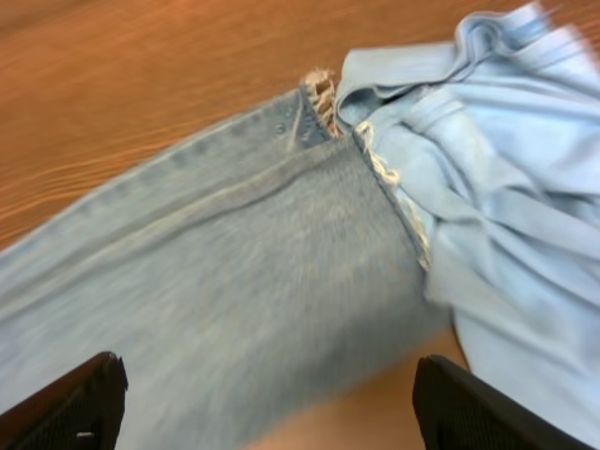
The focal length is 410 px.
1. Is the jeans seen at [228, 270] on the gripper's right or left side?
Left
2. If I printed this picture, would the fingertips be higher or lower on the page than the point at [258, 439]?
Higher
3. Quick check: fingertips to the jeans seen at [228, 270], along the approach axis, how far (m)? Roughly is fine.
0.14 m
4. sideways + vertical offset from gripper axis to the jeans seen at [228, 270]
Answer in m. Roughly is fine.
0.03 m to the left; 0.06 m down
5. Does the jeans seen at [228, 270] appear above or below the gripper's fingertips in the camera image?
Above
